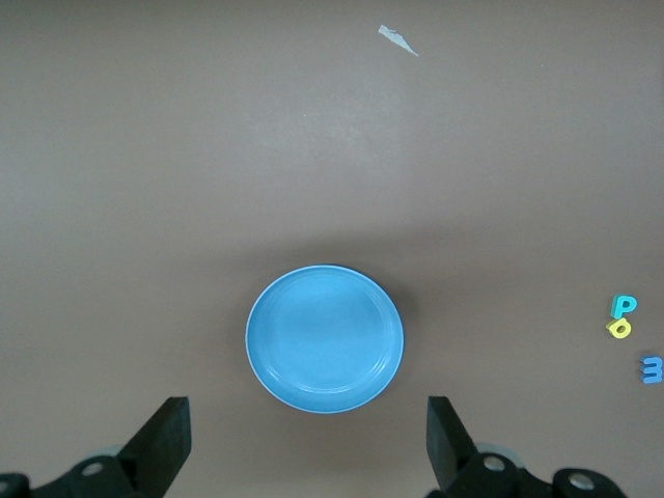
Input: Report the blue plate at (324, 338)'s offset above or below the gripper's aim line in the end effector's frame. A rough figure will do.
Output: Move 0.08 m down.
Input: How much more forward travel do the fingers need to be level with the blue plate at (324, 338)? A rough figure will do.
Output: The blue plate at (324, 338): 0.35 m.
